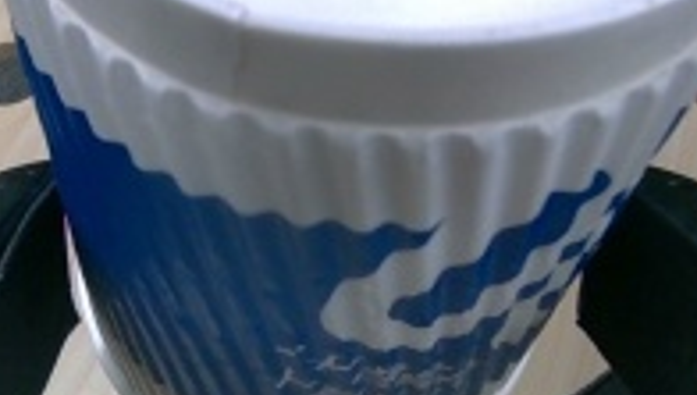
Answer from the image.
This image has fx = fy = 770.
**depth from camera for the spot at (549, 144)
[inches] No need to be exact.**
Around 2 in.

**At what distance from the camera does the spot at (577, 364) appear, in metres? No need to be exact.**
Around 0.43 m.

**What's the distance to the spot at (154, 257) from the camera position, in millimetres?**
Around 65 mm.

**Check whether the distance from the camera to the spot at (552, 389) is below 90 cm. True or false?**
True.

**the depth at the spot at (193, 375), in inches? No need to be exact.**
Around 3 in.

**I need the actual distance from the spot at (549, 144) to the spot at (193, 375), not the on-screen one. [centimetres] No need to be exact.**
Around 4 cm.

